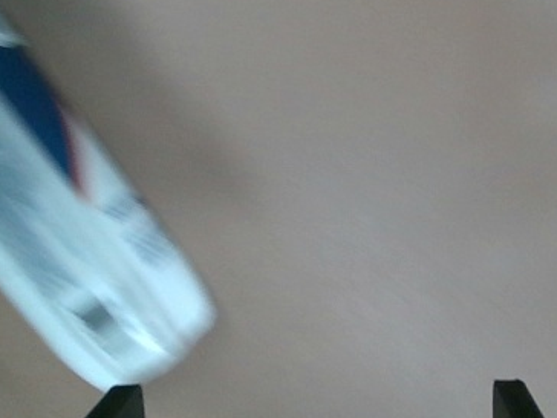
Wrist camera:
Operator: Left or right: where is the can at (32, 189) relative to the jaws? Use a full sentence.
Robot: The can at (32, 189) is positioned to the gripper's left.
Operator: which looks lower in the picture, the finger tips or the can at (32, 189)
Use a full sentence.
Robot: In the picture, the finger tips appear lower than the can at (32, 189).
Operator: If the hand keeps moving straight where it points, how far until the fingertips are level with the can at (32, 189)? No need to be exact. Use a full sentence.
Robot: The approach-axis offset between the TCP and the can at (32, 189) is 0.11 m.
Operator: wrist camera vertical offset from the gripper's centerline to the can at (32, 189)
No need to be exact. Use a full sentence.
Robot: The up/down move of the end effector in its own frame that lines it up with the can at (32, 189) is 0.04 m up.
